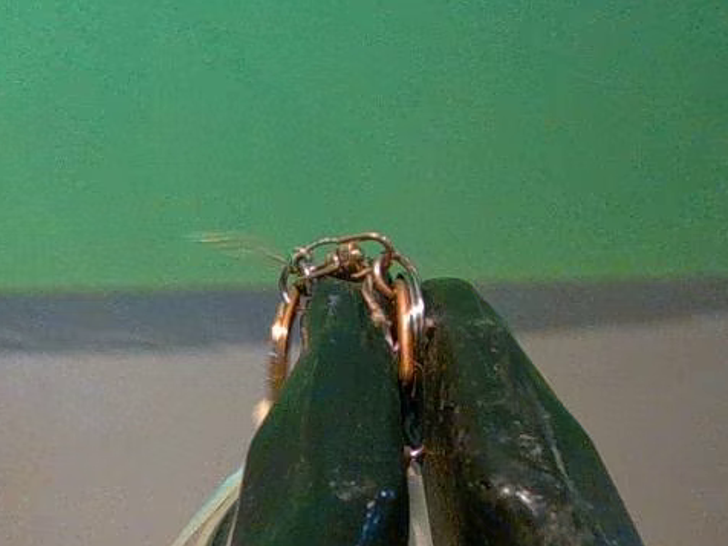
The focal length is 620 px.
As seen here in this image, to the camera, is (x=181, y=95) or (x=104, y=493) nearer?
(x=181, y=95)

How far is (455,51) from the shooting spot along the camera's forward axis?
0.276m

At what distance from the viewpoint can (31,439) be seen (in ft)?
1.315

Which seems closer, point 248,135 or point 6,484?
point 248,135

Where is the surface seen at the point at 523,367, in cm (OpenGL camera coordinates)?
(1.8, -1.1, -7.2)

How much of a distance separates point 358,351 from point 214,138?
0.233 m

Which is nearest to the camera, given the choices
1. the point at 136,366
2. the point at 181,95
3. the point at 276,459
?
the point at 276,459

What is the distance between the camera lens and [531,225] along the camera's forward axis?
12.88 inches

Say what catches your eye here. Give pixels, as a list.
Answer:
- key ring [344, 263]

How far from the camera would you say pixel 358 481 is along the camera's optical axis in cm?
6.1

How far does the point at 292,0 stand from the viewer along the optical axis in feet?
0.849

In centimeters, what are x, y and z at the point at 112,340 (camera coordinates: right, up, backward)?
(-14.4, -3.8, -35.2)

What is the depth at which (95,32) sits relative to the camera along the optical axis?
25.8 cm

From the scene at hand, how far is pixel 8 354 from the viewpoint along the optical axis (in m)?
0.356

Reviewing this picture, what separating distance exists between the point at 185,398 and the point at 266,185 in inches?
6.25

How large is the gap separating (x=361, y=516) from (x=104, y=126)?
0.265 m

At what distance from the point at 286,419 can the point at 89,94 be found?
0.252 m

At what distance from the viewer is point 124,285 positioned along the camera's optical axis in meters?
0.326
